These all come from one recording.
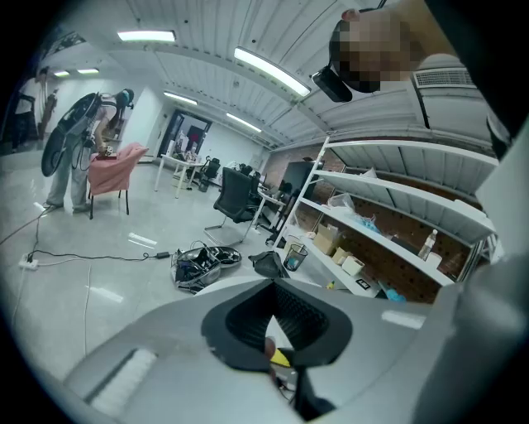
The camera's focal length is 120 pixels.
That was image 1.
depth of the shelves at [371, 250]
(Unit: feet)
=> Close to 3.7 feet.
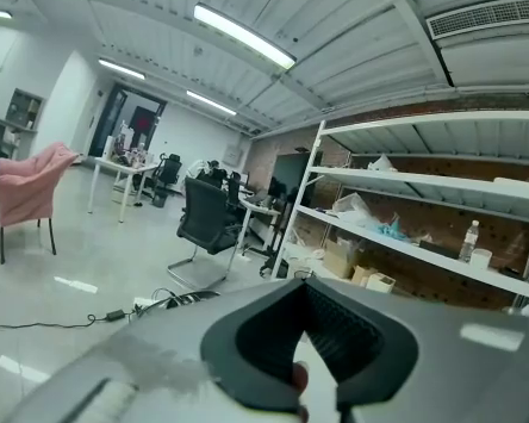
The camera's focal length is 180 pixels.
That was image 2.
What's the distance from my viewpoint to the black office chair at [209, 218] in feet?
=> It's 5.2 feet away.
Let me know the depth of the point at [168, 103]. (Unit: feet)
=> 13.0 feet from the camera.
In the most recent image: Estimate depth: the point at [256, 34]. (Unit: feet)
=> Its depth is about 4.0 feet.
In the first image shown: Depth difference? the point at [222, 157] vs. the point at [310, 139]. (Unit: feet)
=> By about 5.5 feet.
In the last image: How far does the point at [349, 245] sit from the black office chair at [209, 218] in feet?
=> 3.8 feet or so.
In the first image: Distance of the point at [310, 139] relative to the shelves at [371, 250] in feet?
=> Straight line: 8.4 feet.
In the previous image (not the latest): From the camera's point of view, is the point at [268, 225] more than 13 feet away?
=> No.
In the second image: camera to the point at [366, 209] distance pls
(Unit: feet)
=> Roughly 4.2 feet.
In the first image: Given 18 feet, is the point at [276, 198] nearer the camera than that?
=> Yes.
